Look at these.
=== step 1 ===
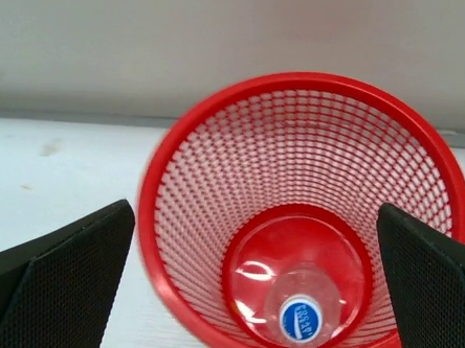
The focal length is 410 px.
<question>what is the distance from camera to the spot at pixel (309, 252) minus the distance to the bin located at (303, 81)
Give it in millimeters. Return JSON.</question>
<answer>{"value_mm": 114}</answer>
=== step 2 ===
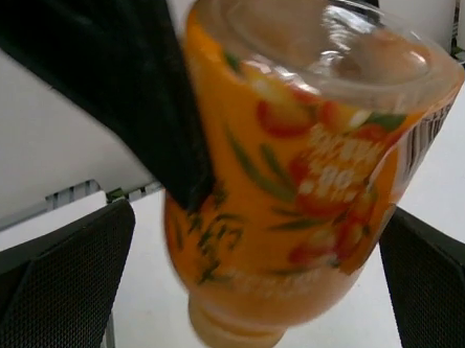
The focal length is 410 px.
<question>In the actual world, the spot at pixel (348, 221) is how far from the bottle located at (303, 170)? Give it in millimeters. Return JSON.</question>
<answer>{"value_mm": 18}</answer>
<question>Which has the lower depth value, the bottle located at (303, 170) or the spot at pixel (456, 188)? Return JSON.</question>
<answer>{"value": "bottle located at (303, 170)"}</answer>
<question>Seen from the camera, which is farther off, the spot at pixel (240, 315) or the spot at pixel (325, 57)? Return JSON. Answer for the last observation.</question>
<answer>{"value": "spot at pixel (240, 315)"}</answer>
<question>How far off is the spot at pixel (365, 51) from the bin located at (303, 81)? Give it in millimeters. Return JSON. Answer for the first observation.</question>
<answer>{"value_mm": 167}</answer>
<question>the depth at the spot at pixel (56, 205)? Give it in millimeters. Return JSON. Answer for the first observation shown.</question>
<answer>{"value_mm": 587}</answer>
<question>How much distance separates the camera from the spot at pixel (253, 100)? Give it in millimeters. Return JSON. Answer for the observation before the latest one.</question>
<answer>{"value_mm": 390}</answer>
